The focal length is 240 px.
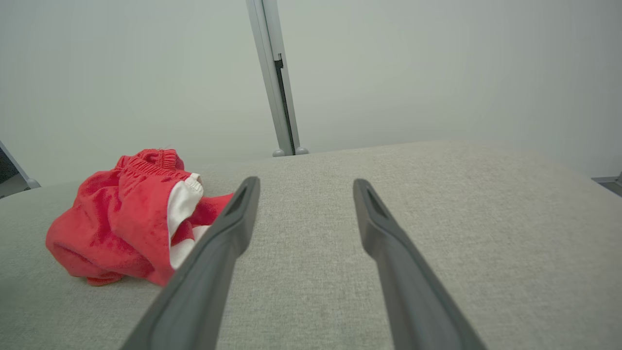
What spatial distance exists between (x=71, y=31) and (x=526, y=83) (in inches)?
45.52

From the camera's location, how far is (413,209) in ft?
0.817

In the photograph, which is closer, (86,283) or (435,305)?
(435,305)

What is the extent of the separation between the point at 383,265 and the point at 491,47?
68.2cm

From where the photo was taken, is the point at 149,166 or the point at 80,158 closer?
the point at 149,166

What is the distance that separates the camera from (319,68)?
1.921 ft

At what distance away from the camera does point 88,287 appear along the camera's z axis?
212 millimetres

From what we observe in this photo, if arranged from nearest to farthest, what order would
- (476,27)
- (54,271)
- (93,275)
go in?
(93,275)
(54,271)
(476,27)

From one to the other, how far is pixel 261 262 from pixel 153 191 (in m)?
0.108

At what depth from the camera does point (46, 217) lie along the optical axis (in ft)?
1.099

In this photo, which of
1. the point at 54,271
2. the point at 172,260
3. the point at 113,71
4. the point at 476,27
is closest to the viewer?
the point at 172,260

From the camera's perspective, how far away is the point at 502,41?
1.707ft

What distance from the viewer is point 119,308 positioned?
0.191 meters

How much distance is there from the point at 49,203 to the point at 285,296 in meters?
0.471

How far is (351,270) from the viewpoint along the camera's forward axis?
0.197 meters

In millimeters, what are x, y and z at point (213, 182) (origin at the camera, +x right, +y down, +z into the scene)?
(-145, 14, 355)

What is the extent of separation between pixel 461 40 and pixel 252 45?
488 mm

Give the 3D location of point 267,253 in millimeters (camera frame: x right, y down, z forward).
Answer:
(-40, 75, 220)

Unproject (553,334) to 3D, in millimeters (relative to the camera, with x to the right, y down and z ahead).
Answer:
(153, 101, 137)

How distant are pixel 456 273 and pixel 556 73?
684mm

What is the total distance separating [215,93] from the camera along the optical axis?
24.87 inches

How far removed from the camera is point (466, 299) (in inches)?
6.50

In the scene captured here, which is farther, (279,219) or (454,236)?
(279,219)
